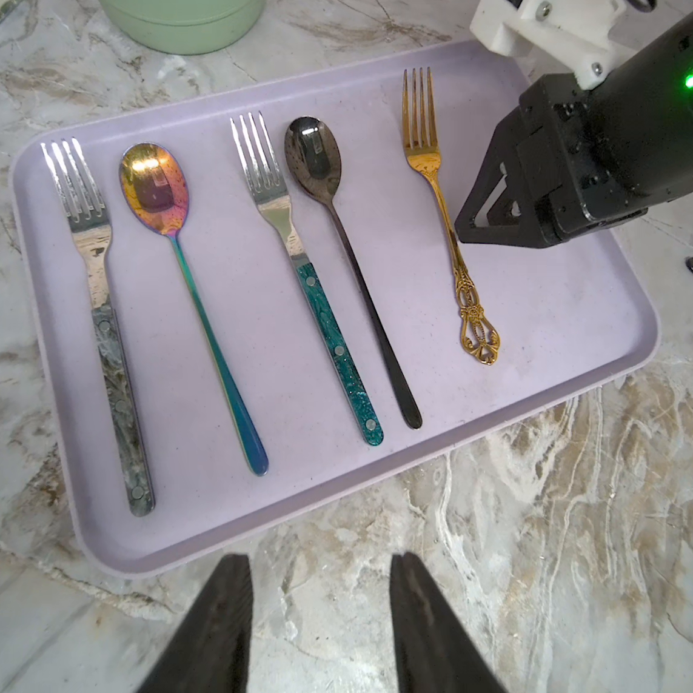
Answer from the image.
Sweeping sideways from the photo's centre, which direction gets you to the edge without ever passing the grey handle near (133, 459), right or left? right
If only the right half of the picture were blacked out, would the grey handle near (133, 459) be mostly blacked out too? no
